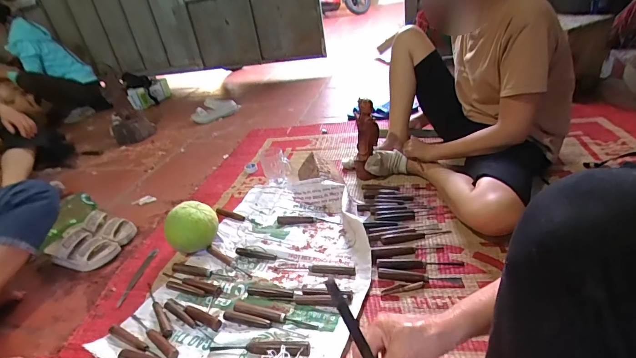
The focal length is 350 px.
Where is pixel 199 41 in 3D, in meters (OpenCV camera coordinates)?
(-0.742, -0.862, 2.174)

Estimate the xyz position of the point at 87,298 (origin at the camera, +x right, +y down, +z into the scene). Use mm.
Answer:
(-543, 280, 818)

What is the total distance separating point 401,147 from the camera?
1.10m

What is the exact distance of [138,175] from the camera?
4.374 ft

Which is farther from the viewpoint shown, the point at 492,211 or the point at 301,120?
the point at 301,120

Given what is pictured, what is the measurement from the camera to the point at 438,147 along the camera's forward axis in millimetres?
979

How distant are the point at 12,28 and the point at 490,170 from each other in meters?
2.25

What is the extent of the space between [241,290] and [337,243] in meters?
0.25

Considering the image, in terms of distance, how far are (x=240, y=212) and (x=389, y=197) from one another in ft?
1.44

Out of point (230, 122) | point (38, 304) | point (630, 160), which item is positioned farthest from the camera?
point (230, 122)

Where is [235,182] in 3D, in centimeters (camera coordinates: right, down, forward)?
(-28.6, 1.2, 120.4)

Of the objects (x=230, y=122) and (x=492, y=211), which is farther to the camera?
(x=230, y=122)

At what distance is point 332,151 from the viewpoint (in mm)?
1317

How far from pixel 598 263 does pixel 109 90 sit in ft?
5.92

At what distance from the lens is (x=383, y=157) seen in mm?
1080

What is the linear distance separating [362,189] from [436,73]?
1.448 ft

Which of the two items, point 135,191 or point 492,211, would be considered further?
point 135,191

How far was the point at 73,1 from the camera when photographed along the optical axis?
212.5 centimetres

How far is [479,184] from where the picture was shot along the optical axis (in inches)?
30.78

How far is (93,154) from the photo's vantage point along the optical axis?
1.53m

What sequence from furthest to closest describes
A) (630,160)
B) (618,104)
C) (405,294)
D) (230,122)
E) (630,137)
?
(230,122) > (618,104) > (630,137) > (630,160) > (405,294)

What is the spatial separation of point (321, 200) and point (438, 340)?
2.155ft

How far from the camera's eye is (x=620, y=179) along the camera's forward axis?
23.4 centimetres
